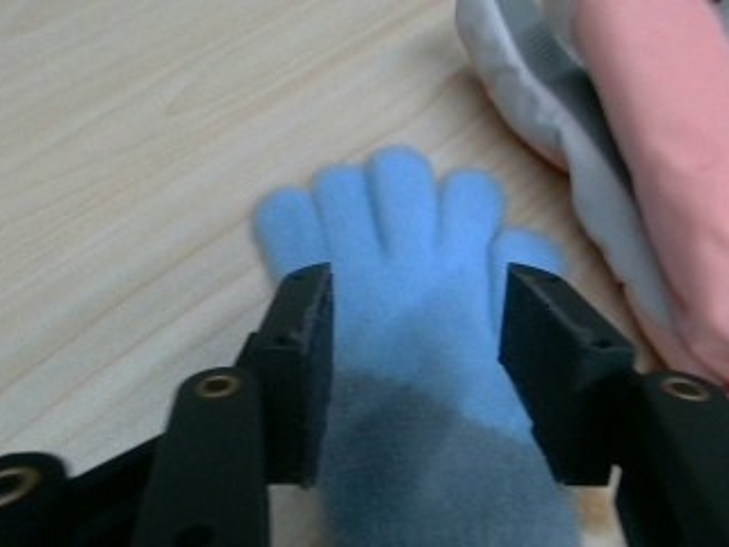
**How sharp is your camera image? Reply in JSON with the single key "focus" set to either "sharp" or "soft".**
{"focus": "soft"}

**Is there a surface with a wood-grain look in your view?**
Yes, the surface below has a pale wood-grain look.

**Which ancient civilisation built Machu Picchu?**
Machu Picchu was built by the Inca.

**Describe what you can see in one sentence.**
A blue knitted glove lies between two black gripper fingers on a pale wood-grain surface, with a padded pink and grey item at the upper right.

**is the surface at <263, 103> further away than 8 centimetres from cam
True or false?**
True.

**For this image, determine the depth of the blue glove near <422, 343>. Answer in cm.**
11.9 centimetres.

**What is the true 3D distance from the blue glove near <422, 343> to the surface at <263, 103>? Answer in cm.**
10.3 centimetres.

